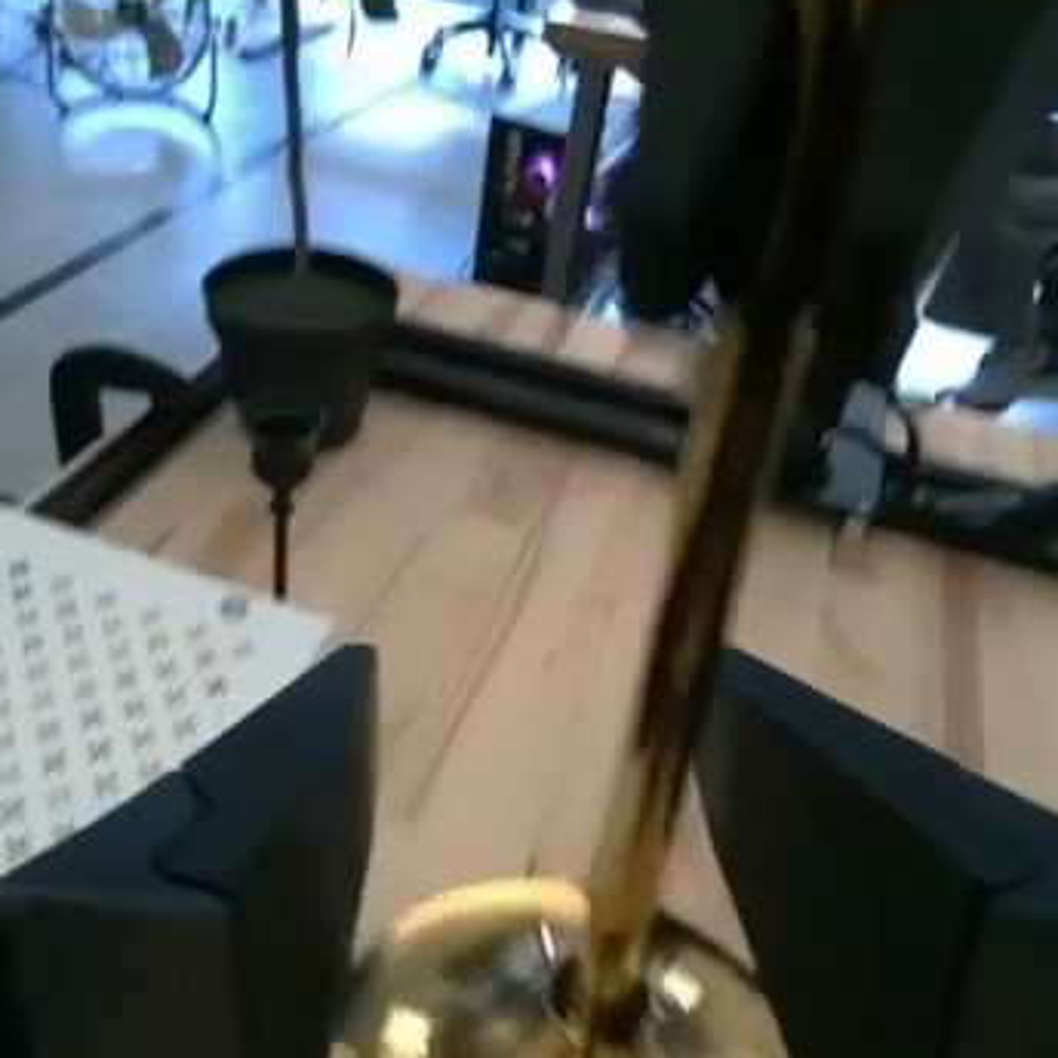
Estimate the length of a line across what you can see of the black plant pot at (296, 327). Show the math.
True size: about 10.8 cm
Edges: (206, 312), (374, 364)
Size in the image = sqrt((374 - 206)^2 + (364 - 312)^2) = 176 px
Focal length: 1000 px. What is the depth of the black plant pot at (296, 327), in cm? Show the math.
Distance = focal length * true size / size in the image = 1000 * 10.8 / 176 = 61.4 cm
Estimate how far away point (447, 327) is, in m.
0.81
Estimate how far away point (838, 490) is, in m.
0.66
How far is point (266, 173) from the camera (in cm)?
349.8
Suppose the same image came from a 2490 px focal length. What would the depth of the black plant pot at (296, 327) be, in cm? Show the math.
Distance = focal length * true size / size in the image = 2490 * 10.8 / 176 = 152.8 cm
